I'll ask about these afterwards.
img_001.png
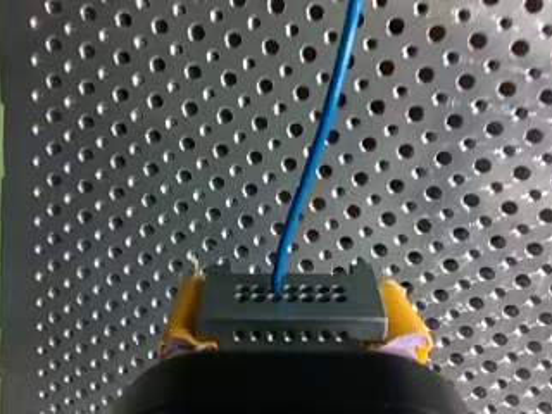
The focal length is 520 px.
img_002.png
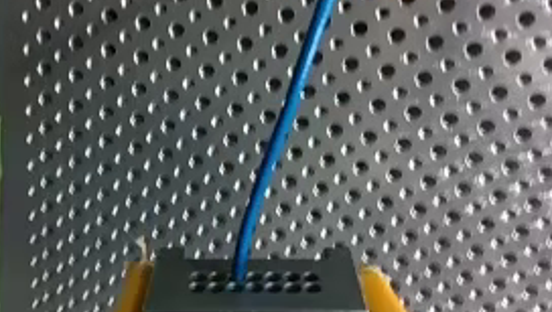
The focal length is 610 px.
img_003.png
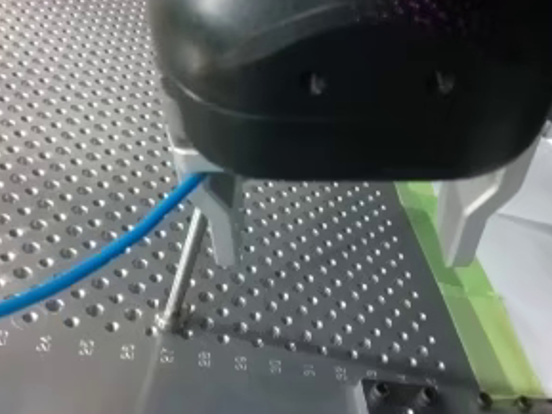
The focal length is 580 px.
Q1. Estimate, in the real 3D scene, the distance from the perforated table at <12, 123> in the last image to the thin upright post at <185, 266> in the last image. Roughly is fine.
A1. roughly 21cm

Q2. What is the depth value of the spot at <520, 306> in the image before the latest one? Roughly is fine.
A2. 39cm, roughly.

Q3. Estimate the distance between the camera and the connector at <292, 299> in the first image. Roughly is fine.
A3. About 12cm.

